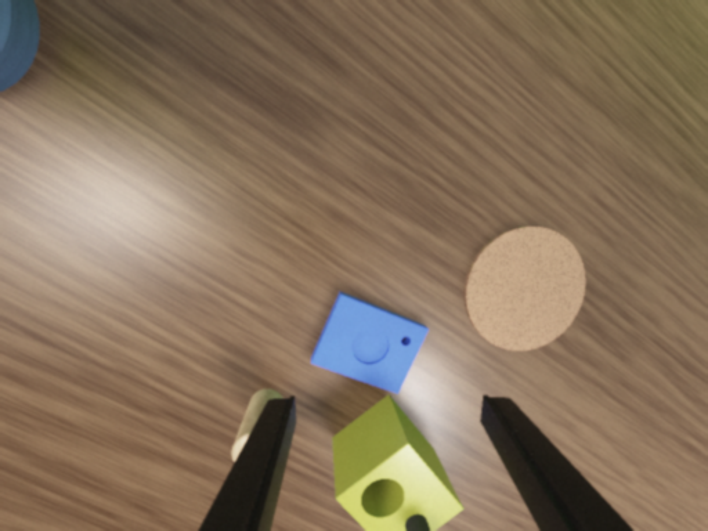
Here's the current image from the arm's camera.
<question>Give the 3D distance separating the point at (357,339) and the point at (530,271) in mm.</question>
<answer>142</answer>
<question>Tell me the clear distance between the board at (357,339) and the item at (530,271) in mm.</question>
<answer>34</answer>
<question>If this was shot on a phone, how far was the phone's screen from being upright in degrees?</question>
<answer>79</answer>
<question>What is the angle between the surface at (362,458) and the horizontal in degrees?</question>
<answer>90</answer>
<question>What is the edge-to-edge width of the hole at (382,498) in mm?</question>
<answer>28</answer>
